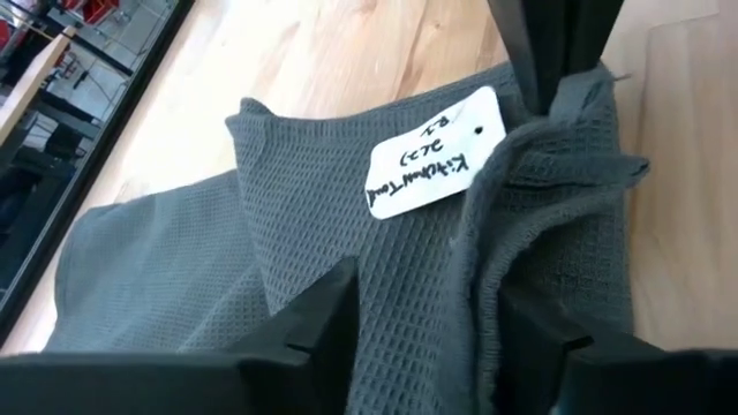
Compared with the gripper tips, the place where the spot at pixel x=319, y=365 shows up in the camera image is lower.
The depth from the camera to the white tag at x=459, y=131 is 0.118 m.
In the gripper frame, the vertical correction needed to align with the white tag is 0.038 m up.
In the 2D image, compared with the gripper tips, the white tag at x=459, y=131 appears higher.
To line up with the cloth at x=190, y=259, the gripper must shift left.
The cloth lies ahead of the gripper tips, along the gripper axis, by 0.141 m.
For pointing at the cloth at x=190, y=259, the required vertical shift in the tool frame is down.
